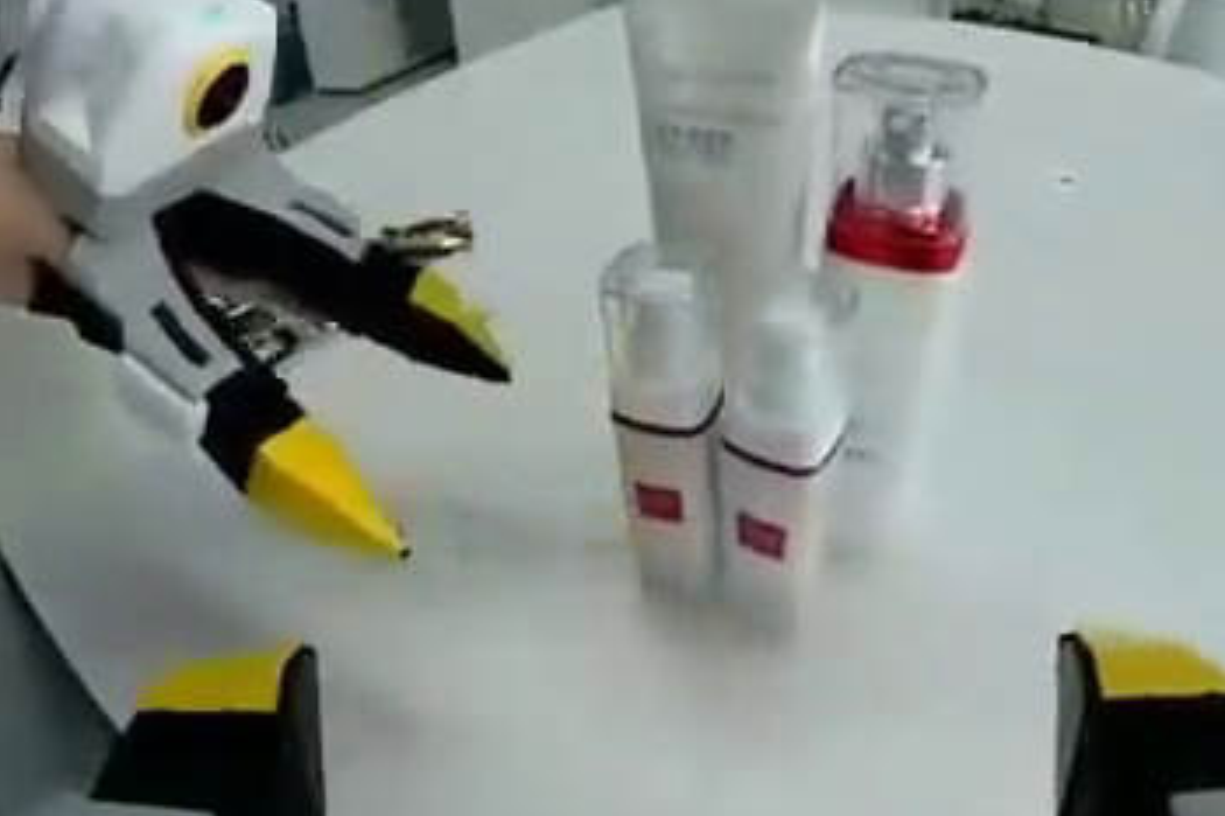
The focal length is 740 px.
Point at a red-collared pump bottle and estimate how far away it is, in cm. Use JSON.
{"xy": [894, 250], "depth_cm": 18.7}
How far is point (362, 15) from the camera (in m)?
3.243
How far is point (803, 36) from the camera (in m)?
0.179
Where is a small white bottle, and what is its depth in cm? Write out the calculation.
Position in the image: (785, 393)
Edges: (723, 447), (834, 462)
Apparent span = √((834 - 723)² + (462 - 447)²) = 112 px
Physical span ≈ 2.9 cm
Distance from the camera = focal length · physical span / apparent span = 740 · 2.9 / 112 = 19.2 cm
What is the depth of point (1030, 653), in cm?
21.1
